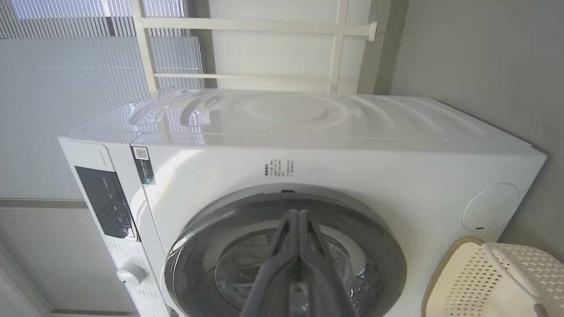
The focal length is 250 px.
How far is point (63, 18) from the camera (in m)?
0.95
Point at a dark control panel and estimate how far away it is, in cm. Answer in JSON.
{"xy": [107, 200], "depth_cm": 42.1}
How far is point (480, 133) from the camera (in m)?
0.46
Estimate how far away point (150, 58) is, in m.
0.97
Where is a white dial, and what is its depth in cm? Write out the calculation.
Pixel: (131, 273)
Edge pixels: (122, 265), (140, 283)
Apparent size = √((140 − 122)² + (283 − 265)²) = 25 px
True size ≈ 5.2 cm
Depth = focal length × true size / apparent size = 250 × 5.2 / 25 = 52.0 cm
